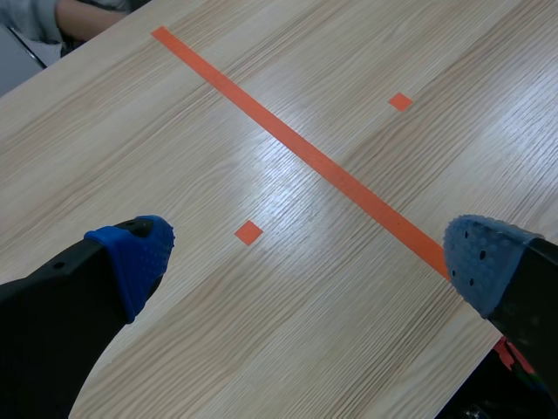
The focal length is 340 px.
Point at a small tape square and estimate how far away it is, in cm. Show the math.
Position in the image: (248, 232)
Opposite edges: (241, 240), (256, 225)
Size in the image = sqrt((256 - 241)**2 + (240 - 225)**2) = 21 px
Physical size ~ 2.0 cm
Depth = focal length * physical size / size in the image = 340 * 2.0 / 21 = 32.4 cm
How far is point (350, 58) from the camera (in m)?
0.393
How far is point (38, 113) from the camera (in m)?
0.424
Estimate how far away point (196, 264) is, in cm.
31.8
